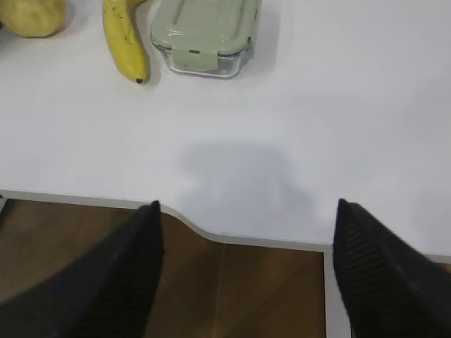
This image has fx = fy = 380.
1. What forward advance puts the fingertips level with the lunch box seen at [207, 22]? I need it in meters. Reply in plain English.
Roughly 0.323 metres ahead of the tips.
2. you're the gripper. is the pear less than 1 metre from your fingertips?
Yes.
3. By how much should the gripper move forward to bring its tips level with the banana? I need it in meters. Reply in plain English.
The banana: 0.346 metres.
